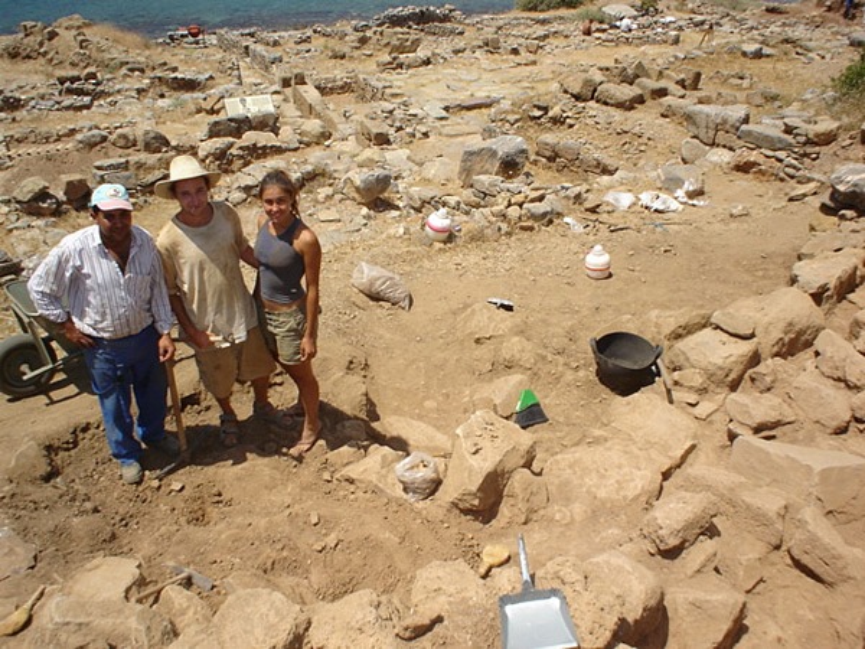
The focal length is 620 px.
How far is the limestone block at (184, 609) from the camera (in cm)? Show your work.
Opposite edges: (167, 586), (198, 626)
Real size: about 23.5 cm
Size in pixels = sqrt((198 - 167)^2 + (626 - 586)^2) = 51 px
Distance = focal length * real size / size in pixels = 620 * 23.5 / 51 = 285.7 cm
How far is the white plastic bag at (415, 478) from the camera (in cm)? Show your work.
Opposite edges: (394, 475), (442, 475)
Real size: about 29.7 cm
Size in pixels = 442 - 394 = 48 px
Distance = focal length * real size / size in pixels = 620 * 29.7 / 48 = 383.6 cm
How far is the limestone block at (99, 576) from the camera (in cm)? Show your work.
Opposite edges: (68, 580), (140, 579)
Real size: about 33.7 cm
Size in pixels = sqrt((140 - 68)^2 + (580 - 579)^2) = 72 px
Distance = focal length * real size / size in pixels = 620 * 33.7 / 72 = 290.2 cm
